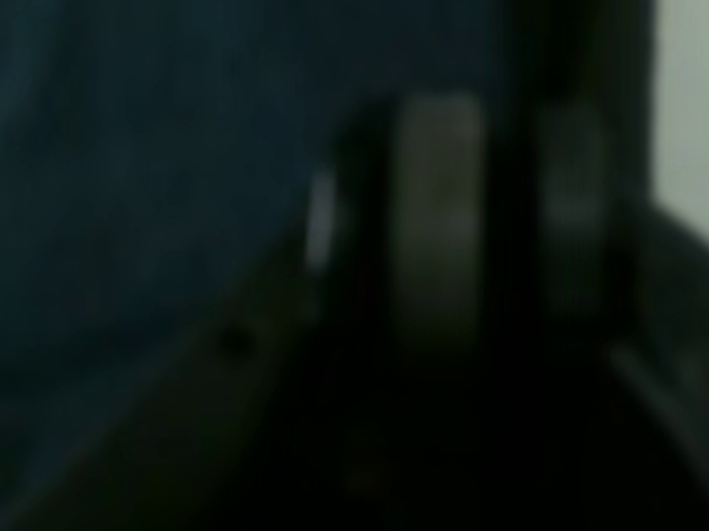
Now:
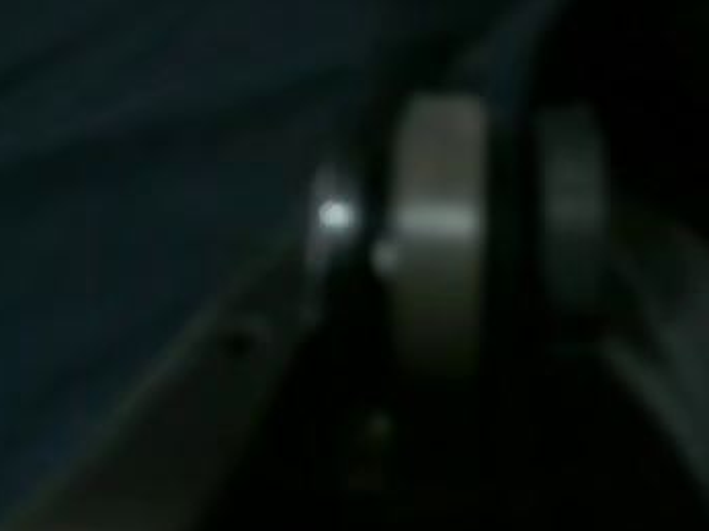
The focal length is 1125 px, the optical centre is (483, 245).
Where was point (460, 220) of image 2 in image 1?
moved
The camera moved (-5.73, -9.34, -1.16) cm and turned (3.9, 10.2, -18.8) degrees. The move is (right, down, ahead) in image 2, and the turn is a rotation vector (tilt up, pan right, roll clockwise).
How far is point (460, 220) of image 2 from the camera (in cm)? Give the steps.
In image 1: it moved, so can't triangulate
Estimated depth ≈ 9.3 cm
